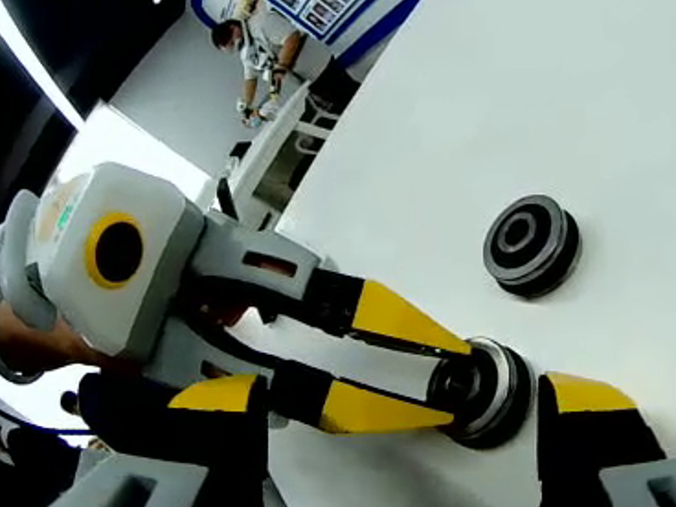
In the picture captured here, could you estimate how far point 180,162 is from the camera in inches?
156.82

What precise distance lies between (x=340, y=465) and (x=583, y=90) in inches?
10.10

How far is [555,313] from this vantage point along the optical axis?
13.7cm

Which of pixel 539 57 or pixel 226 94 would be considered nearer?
pixel 539 57

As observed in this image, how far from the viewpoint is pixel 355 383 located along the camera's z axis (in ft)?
0.452

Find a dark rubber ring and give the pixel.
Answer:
[491, 388]

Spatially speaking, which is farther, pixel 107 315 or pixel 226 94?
pixel 226 94

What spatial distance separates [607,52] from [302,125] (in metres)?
1.984

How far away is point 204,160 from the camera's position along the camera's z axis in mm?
4065

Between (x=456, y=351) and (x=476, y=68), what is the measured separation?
0.910 feet

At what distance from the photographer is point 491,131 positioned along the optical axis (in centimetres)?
23.9

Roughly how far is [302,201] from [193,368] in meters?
0.437

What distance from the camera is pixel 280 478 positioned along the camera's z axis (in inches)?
9.66

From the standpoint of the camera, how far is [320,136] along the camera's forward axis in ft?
6.718

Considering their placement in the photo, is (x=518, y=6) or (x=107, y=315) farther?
(x=518, y=6)

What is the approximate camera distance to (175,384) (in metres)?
0.151

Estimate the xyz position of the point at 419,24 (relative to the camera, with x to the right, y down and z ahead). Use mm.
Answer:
(134, -401, 589)

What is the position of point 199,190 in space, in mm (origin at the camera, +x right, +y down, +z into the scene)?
(-1545, -648, 4076)
